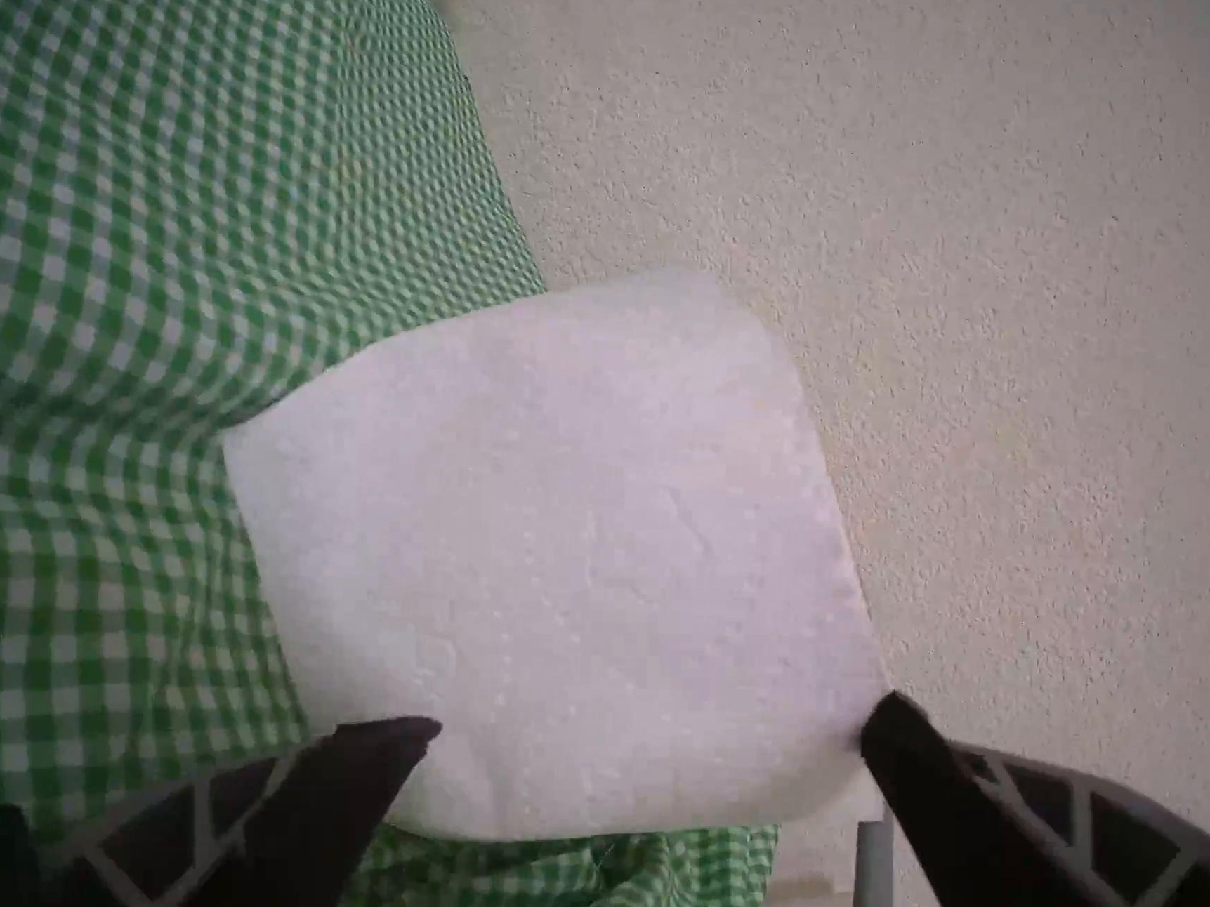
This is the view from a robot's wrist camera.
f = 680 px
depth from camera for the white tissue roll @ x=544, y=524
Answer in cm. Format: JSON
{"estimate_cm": 11.7}
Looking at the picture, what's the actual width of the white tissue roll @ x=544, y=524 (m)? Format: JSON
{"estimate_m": 0.098}
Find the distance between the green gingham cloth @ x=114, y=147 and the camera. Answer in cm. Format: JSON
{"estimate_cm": 8.8}
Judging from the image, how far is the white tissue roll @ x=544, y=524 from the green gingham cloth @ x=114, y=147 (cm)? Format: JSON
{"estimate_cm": 9.0}
